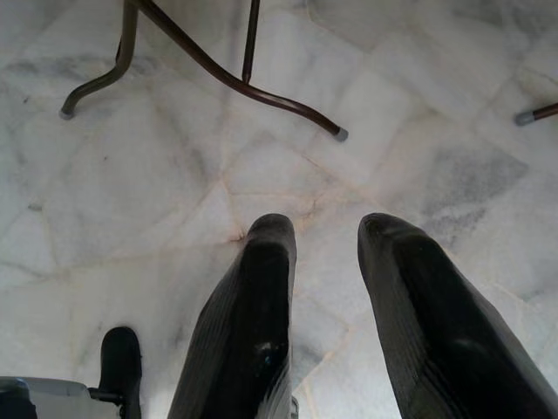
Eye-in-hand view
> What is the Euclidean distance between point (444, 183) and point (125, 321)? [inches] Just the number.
27.4
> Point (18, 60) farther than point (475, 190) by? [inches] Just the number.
7.1
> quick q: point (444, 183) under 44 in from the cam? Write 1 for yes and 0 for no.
1
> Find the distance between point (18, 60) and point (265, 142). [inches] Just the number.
27.3
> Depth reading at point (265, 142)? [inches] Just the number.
30.3
